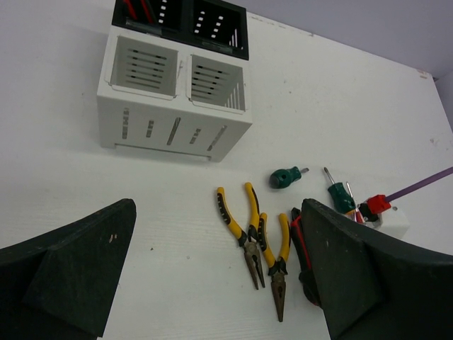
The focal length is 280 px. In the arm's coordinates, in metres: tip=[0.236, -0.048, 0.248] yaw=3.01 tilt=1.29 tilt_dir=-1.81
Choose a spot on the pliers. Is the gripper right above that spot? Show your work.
Pliers: pixel (234, 229)
Spot straight below the gripper: (158, 252)
Offset right in the picture ≈ 0.109 m
Offset up in the picture ≈ 0.039 m
Picture right, in the arm's axes = (cos(yaw), sin(yaw)) = (cos(3.01), sin(3.01)) = (-0.991, 0.131)
Picture up, in the arm's axes = (-sin(yaw), cos(yaw)) = (-0.131, -0.991)
Move = offset right × picture right + offset up × picture up = 0.109 × (-0.991, 0.131) + 0.039 × (-0.131, -0.991) = (-0.113, -0.024) m
New position = tip + move = (0.236, -0.048) + (-0.113, -0.024) = (0.123, -0.072) m
Length of the move = √((-0.113)² + (-0.024)²) = 0.116 m
Lined up (within 0.02 m)? 0.116 ≥ 0.02, so no
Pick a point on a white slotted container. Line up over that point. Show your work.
White slotted container: pixel (170, 130)
Spot straight below the gripper: (158, 252)
Offset right in the picture ≈ -0.007 m, after correcting for the viewing angle (in raw pixels, the point is right of the landing spot)
Offset up in the picture ≈ 0.146 m
Picture right, in the arm's axes = (cos(yaw), sin(yaw)) = (cos(3.01), sin(3.01)) = (-0.991, 0.131)
Picture up, in the arm's axes = (-sin(yaw), cos(yaw)) = (-0.131, -0.991)
Move = offset right × picture right + offset up × picture up = -0.007 × (-0.991, 0.131) + 0.146 × (-0.131, -0.991) = (-0.012, -0.146) m
New position = tip + move = (0.236, -0.048) + (-0.012, -0.146) = (0.224, -0.194) m
Length of the move = √((-0.012)² + (-0.146)²) = 0.146 m
Lined up before moving (within 0.02 m)? 0.146 ≥ 0.02, so no
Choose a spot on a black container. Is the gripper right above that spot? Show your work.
Black container: pixel (219, 20)
Spot straight below the gripper: (158, 252)
Offset right in the picture ≈ 0.050 m
Offset up in the picture ≈ 0.346 m
Picture right, in the arm's axes = (cos(yaw), sin(yaw)) = (cos(3.01), sin(3.01)) = (-0.991, 0.131)
Picture up, in the arm's axes = (-sin(yaw), cos(yaw)) = (-0.131, -0.991)
Move = offset right × picture right + offset up × picture up = 0.050 × (-0.991, 0.131) + 0.346 × (-0.131, -0.991) = (-0.095, -0.336) m
New position = tip + move = (0.236, -0.048) + (-0.095, -0.336) = (0.141, -0.384) m
Length of the move = √((-0.095)² + (-0.336)²) = 0.349 m
Lined up (within 0.02 m)? 0.349 ≥ 0.02, so no
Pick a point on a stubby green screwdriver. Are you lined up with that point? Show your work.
Stubby green screwdriver: pixel (284, 177)
Spot straight below the gripper: (158, 252)
Offset right in the picture ≈ 0.194 m
Offset up in the picture ≈ 0.128 m
Picture right, in the arm's axes = (cos(yaw), sin(yaw)) = (cos(3.01), sin(3.01)) = (-0.991, 0.131)
Picture up, in the arm's axes = (-sin(yaw), cos(yaw)) = (-0.131, -0.991)
Move = offset right × picture right + offset up × picture up = 0.194 × (-0.991, 0.131) + 0.128 × (-0.131, -0.991) = (-0.209, -0.101) m
New position = tip + move = (0.236, -0.048) + (-0.209, -0.101) = (0.027, -0.149) m
Length of the move = √((-0.209)² + (-0.101)²) = 0.232 m
Lined up (within 0.02 m)? 0.232 ≥ 0.02, so no
